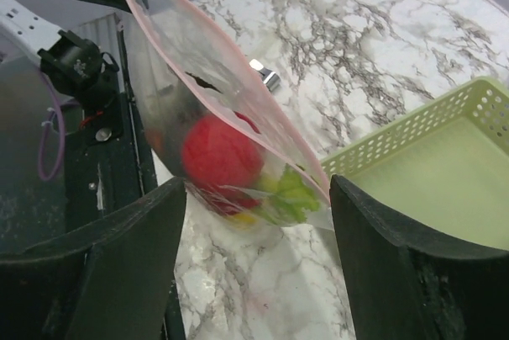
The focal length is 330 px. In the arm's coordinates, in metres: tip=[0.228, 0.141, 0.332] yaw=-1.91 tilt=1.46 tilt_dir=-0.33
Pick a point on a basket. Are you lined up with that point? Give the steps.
Basket: at (452, 165)
Spot straight below the gripper: (300, 295)
Error right in the picture ~ 0.228 m
Error up in the picture ~ 0.163 m
Picture right, in the arm's axes = (cos(yaw), sin(yaw)) = (cos(-1.91), sin(-1.91)) = (-0.333, -0.943)
Picture up, in the arm's axes = (-sin(yaw), cos(yaw)) = (0.943, -0.333)
Move = error right * picture right + error up * picture up = 0.228 * (-0.333, -0.943) + 0.163 * (0.943, -0.333) = (0.078, -0.269) m
New position = tip + move = (0.228, 0.141) + (0.078, -0.269) = (0.306, -0.128) m
Distance to move = sqrt(0.078**2 + (-0.269)**2) = 0.280 m
Lined up (within 0.02 m)? 0.280 >= 0.02, so no
